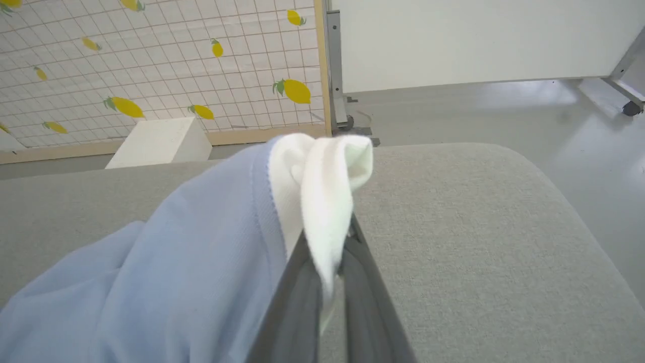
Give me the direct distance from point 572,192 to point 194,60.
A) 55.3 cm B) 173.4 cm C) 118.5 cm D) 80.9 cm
C
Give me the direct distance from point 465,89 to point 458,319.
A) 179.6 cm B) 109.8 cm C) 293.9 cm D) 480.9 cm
B
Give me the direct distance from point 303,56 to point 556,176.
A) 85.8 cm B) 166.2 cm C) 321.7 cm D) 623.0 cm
A
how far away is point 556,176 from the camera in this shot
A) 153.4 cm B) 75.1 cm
B
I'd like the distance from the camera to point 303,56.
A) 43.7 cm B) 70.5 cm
B
